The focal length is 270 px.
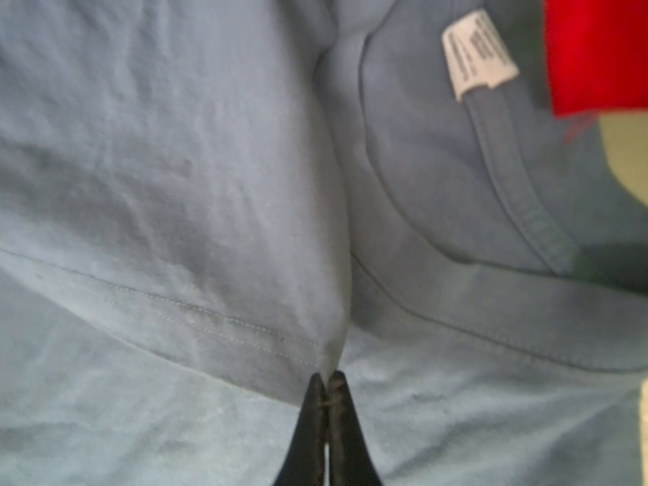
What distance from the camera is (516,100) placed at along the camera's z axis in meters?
0.099

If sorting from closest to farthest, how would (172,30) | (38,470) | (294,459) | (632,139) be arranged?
(294,459) → (632,139) → (172,30) → (38,470)

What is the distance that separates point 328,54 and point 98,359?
0.201 m

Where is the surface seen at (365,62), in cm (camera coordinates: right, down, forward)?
(1.7, -7.0, 11.2)

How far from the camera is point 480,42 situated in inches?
3.84

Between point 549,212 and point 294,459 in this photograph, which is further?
point 549,212

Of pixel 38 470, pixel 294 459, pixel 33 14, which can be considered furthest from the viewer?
pixel 38 470

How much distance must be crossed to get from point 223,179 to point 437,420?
13.4 centimetres

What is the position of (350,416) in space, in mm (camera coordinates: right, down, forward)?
(7, 44, 74)

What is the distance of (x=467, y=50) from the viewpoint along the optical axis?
0.324ft

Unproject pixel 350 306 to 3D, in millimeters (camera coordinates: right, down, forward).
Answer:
(12, 27, 122)

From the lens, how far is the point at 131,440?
16.3 cm

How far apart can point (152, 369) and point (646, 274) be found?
0.725 ft

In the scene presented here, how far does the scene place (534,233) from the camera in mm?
100

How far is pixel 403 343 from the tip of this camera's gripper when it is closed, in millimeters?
42

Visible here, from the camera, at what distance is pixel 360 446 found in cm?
6.5

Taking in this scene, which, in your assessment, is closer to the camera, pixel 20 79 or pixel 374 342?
pixel 374 342

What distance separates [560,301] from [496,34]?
9.4 cm

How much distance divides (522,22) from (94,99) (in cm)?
19.1

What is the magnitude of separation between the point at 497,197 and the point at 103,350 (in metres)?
0.218

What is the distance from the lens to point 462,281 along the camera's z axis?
0.356ft

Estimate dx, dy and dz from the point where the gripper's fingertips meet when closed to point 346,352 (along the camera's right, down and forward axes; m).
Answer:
(0.011, -0.003, 0.030)

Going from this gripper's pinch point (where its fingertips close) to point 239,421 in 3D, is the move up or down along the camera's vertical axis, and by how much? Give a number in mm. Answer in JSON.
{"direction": "down", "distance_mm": 37}

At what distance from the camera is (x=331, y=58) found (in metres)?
0.115

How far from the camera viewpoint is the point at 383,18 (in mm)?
110

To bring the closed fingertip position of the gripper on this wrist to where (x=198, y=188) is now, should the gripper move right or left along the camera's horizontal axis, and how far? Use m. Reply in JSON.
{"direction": "left", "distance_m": 0.057}

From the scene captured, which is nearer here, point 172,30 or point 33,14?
point 172,30
